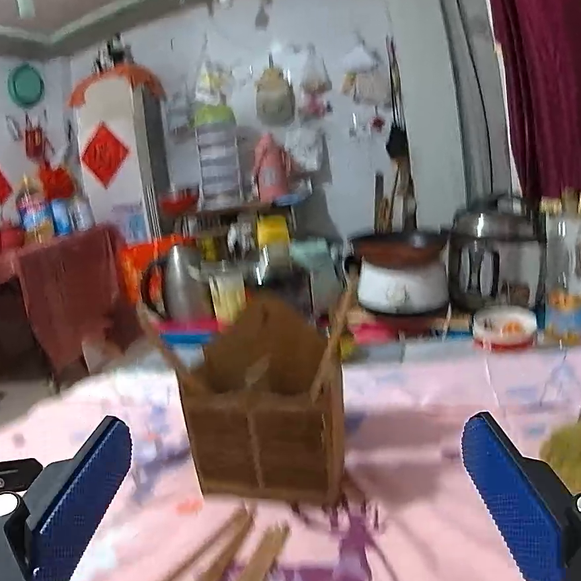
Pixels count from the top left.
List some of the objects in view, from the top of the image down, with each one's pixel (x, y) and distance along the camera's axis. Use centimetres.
1. pink thermos: [271, 167]; 212.9 cm
2. clear plastic bottle: [36, 221]; 161.8 cm
3. silver electric kettle: [496, 254]; 82.9 cm
4. white electric cooker: [405, 273]; 90.0 cm
5. silver electric kettle: [186, 295]; 113.9 cm
6. red and white bowl: [502, 328]; 67.2 cm
7. wooden stick: [150, 330]; 33.0 cm

